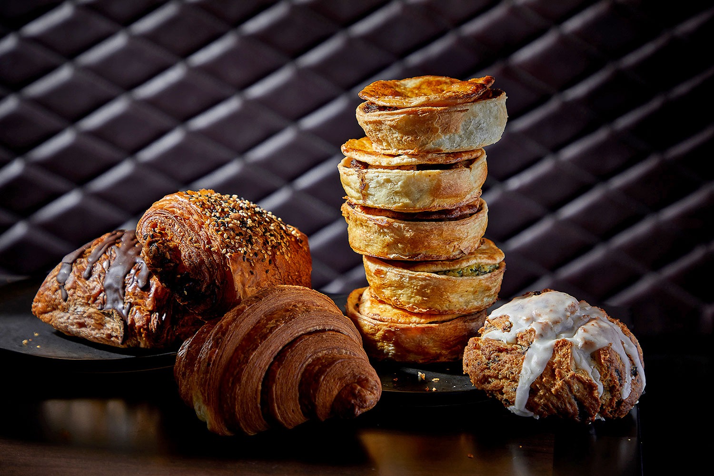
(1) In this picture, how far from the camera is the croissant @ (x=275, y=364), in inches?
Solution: 21.3 inches or so.
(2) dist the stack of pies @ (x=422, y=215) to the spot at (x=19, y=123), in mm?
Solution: Straight line: 357 millimetres.
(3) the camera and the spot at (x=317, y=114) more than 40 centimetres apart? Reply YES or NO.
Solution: YES
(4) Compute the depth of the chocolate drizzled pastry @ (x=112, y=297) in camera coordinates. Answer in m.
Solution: Estimated at 0.634 metres.
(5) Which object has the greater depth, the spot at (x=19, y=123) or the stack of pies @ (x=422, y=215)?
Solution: The spot at (x=19, y=123), by depth.
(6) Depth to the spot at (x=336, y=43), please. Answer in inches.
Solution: Its depth is about 30.4 inches.
